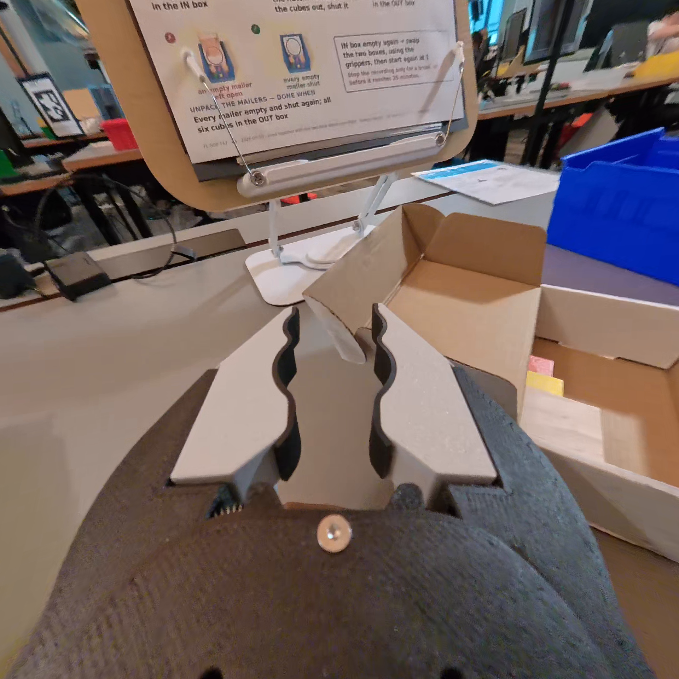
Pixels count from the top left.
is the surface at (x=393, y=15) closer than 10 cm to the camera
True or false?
False.
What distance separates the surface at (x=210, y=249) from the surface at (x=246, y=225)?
About 110 mm.
